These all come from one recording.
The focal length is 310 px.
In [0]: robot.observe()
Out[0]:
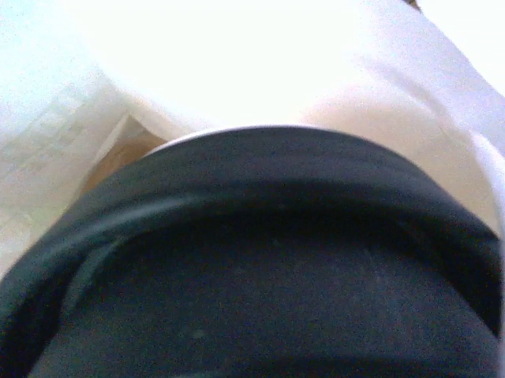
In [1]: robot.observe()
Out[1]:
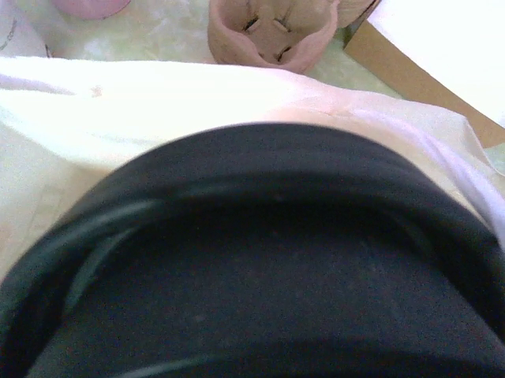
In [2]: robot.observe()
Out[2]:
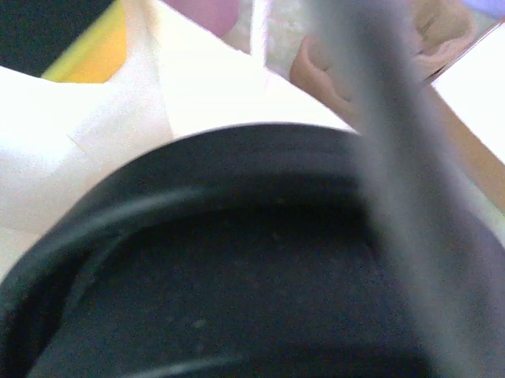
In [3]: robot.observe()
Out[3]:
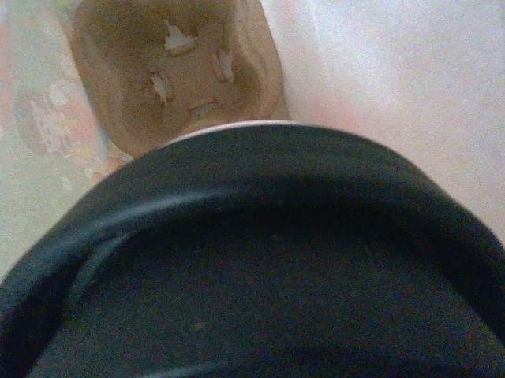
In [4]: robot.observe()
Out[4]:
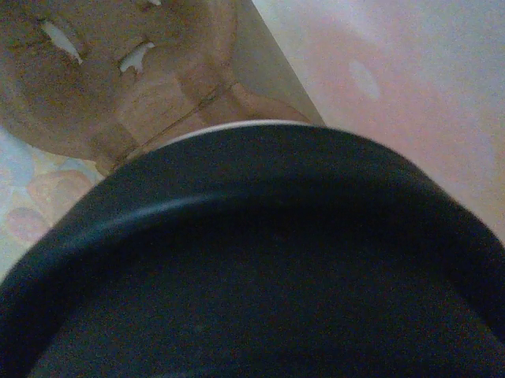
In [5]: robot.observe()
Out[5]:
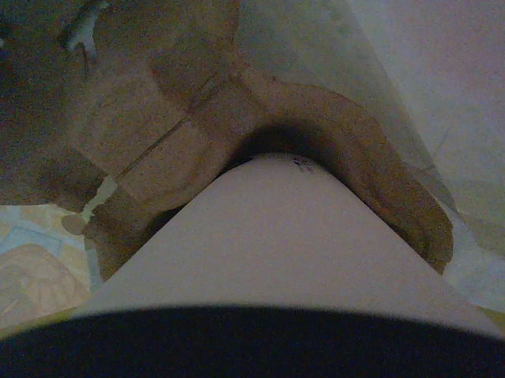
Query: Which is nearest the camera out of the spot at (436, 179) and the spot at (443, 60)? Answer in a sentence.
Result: Of the spot at (436, 179) and the spot at (443, 60), the camera is closer to the spot at (443, 60).
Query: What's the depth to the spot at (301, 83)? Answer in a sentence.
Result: The depth of the spot at (301, 83) is 11.8 centimetres.
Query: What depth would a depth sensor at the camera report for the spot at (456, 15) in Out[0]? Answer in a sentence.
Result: Looking through the camera, the spot at (456, 15) in Out[0] is about 33.9 centimetres away.
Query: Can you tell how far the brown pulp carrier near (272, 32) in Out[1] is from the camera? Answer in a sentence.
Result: The camera sees the brown pulp carrier near (272, 32) in Out[1] at a depth of 31.3 centimetres.
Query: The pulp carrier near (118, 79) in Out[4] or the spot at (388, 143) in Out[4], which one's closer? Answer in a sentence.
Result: Of the spot at (388, 143) in Out[4] and the pulp carrier near (118, 79) in Out[4], the camera is closer to the pulp carrier near (118, 79) in Out[4].
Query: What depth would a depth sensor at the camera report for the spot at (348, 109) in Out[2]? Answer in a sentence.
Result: The estimated depth of the spot at (348, 109) in Out[2] from the camera is 30.6 centimetres.
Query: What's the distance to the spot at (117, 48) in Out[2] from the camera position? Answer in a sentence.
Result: The estimated depth of the spot at (117, 48) in Out[2] from the camera is 11.7 centimetres.
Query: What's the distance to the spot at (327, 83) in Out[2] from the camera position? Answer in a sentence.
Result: As far as I can tell, the spot at (327, 83) in Out[2] is 30.7 centimetres from the camera.
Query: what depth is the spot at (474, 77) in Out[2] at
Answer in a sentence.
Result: From the lens, the spot at (474, 77) in Out[2] is about 40.4 centimetres away.
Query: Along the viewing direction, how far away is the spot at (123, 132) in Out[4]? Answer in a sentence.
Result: Measured from the camera, the spot at (123, 132) in Out[4] is 14.8 centimetres away.
